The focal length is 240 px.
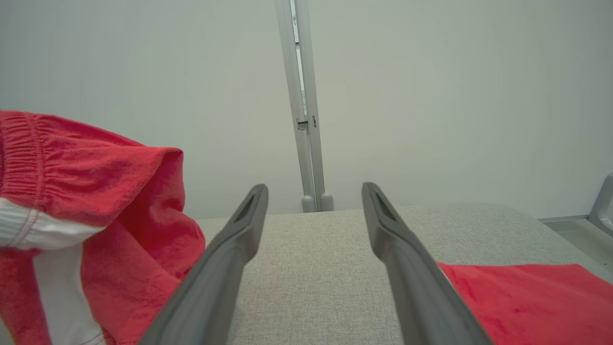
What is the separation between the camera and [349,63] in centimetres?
63.4

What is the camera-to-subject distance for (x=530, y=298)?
0.237 metres

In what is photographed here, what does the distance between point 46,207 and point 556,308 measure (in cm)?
43.4

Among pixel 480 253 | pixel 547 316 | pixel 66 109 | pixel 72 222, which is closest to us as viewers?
pixel 72 222

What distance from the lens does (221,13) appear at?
0.596 meters

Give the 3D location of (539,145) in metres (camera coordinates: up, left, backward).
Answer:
(0.077, -0.702, -0.682)

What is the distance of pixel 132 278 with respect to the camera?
17.3cm

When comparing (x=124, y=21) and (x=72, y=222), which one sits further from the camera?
(x=124, y=21)

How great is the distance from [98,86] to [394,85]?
34.18 inches

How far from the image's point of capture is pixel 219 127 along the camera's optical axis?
718 millimetres

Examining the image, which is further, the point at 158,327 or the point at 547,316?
the point at 547,316

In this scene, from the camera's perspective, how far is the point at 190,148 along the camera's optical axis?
2.452 ft

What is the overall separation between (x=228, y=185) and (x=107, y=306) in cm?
64.0

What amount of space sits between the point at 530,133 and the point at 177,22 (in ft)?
3.420

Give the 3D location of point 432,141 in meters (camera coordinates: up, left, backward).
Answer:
(0.091, -0.378, -0.701)

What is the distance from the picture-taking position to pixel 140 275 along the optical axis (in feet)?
0.574

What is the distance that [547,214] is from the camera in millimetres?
772

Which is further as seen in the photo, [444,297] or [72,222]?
[72,222]

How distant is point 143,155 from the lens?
0.169 metres

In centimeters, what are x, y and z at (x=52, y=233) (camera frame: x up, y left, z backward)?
(-3.6, 14.8, -13.0)

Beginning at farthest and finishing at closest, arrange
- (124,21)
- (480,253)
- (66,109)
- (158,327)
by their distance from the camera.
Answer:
(66,109)
(124,21)
(480,253)
(158,327)

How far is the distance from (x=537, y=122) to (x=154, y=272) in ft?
3.106

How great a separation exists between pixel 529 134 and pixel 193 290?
3.059 ft
